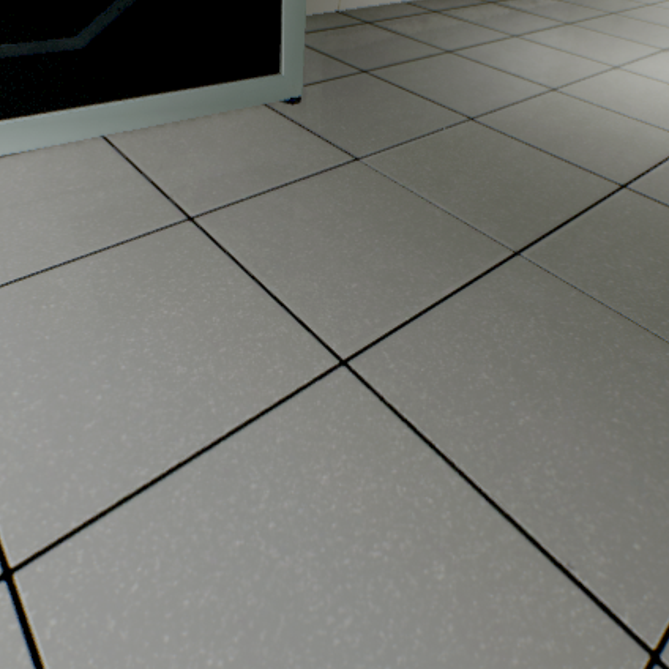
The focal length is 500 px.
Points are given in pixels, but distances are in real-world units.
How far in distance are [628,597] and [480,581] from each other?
170 millimetres

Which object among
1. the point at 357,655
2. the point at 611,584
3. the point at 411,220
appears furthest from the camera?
the point at 411,220

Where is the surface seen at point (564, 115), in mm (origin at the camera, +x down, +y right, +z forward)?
(-736, 766, 1633)

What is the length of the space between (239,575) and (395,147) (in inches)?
45.1

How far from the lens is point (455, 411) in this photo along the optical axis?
787 mm

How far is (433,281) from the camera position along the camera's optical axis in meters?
0.99

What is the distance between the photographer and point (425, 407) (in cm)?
79

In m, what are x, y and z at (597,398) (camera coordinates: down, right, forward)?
(0.09, 0.41, 0.83)

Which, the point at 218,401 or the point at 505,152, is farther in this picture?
the point at 505,152

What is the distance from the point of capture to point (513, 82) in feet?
5.99

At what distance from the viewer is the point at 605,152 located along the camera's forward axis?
4.79 feet

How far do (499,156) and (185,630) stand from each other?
131 cm

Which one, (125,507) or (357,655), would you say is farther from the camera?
(125,507)

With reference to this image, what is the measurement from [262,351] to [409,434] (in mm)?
266

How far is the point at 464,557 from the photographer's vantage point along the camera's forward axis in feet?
2.12

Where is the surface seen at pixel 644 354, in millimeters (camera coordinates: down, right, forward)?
(28, 536, 904)

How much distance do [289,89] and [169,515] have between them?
1.32 m

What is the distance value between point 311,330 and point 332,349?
0.18ft

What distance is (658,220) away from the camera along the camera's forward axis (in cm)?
122

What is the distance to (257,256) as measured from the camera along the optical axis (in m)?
1.00

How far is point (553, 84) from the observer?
1845 millimetres

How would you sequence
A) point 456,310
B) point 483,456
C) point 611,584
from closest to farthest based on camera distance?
point 611,584, point 483,456, point 456,310

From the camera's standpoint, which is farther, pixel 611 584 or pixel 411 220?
pixel 411 220
